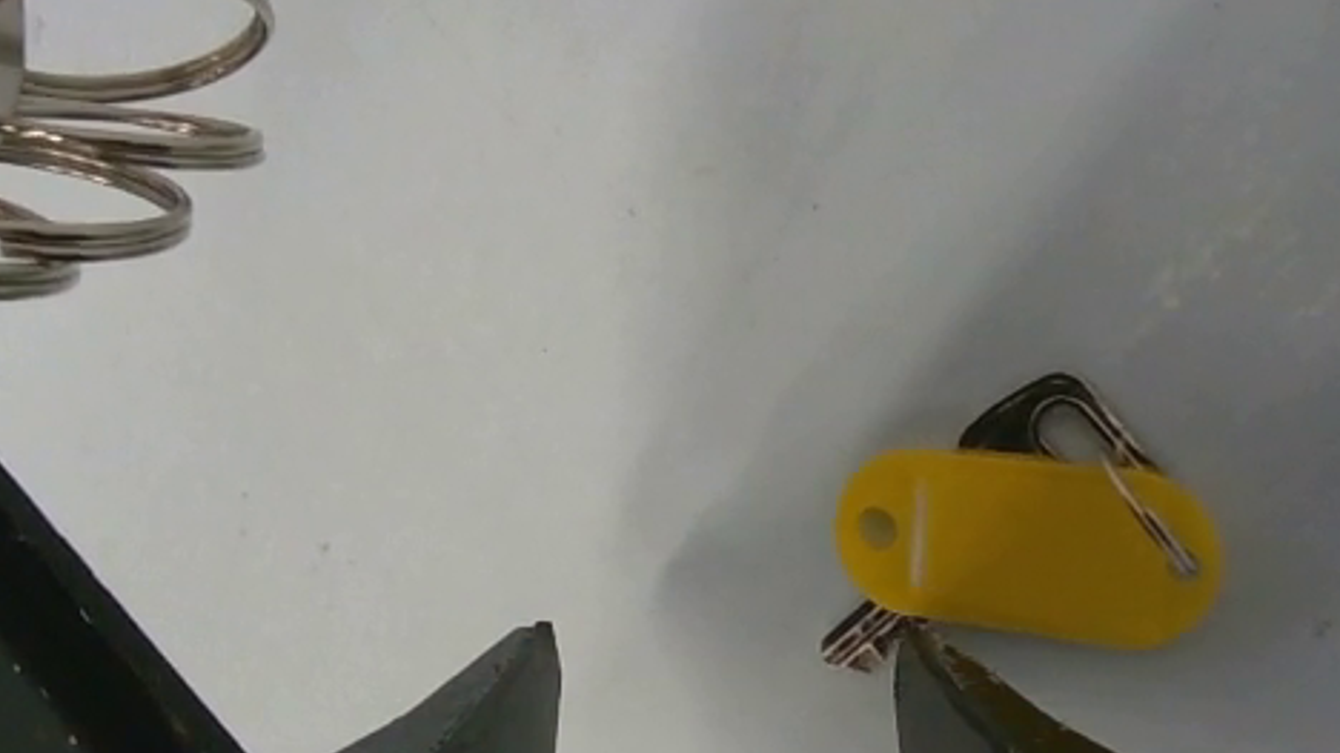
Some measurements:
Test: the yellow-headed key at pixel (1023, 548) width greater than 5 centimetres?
nope
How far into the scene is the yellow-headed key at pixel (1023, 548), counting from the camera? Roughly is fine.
about 0.14 metres
